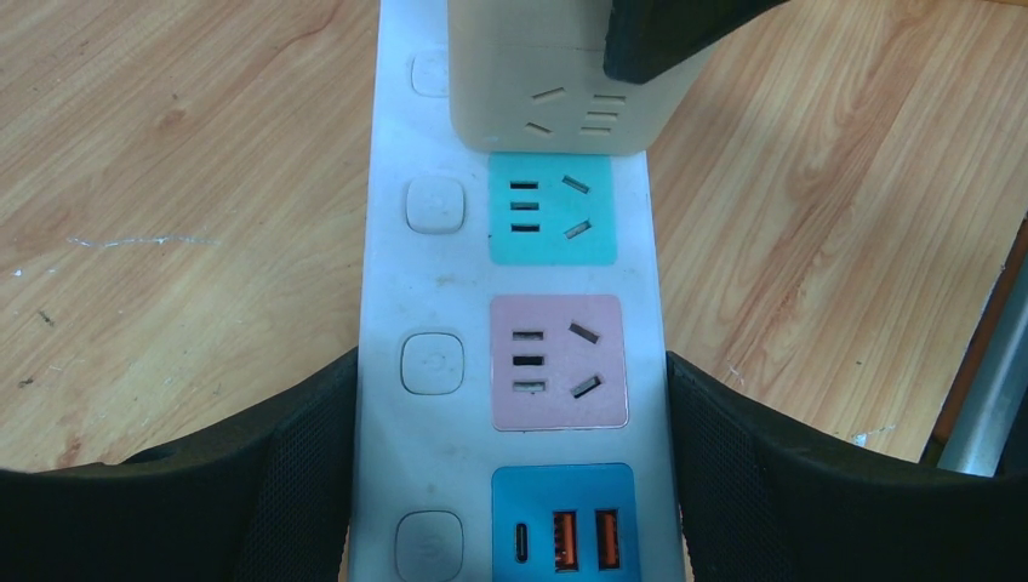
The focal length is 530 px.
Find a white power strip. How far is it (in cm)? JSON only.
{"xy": [515, 484], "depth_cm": 12.1}
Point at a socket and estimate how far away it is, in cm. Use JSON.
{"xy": [558, 336], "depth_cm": 13.2}
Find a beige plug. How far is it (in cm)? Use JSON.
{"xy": [537, 102], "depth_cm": 11.9}
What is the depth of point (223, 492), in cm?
7.2
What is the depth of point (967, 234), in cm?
18.7
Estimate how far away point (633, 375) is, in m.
0.13
